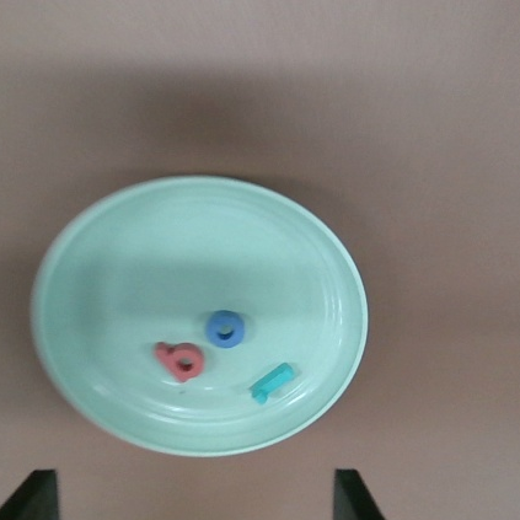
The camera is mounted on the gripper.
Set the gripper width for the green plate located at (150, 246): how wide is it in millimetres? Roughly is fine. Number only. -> 197
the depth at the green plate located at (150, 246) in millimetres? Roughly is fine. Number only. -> 281
